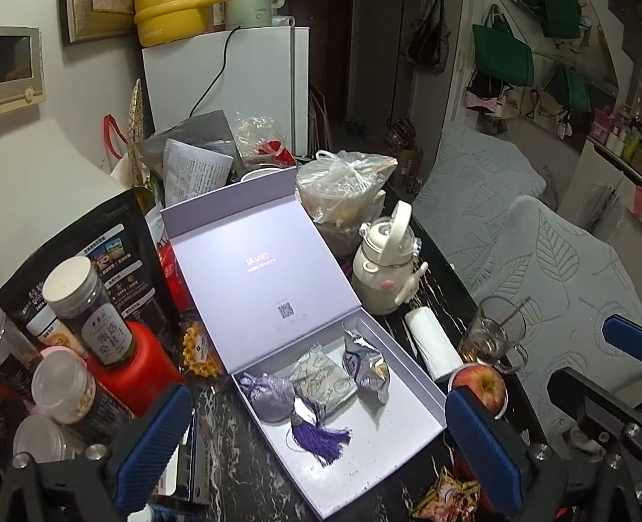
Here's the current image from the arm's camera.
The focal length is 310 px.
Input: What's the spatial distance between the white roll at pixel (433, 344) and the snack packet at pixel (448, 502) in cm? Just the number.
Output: 24.4
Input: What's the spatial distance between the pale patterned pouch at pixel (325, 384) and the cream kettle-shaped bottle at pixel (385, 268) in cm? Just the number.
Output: 18.5
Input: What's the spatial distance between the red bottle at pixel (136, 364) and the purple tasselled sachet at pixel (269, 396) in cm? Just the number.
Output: 17.1
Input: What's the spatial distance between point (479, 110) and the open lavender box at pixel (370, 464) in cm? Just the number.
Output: 195.4
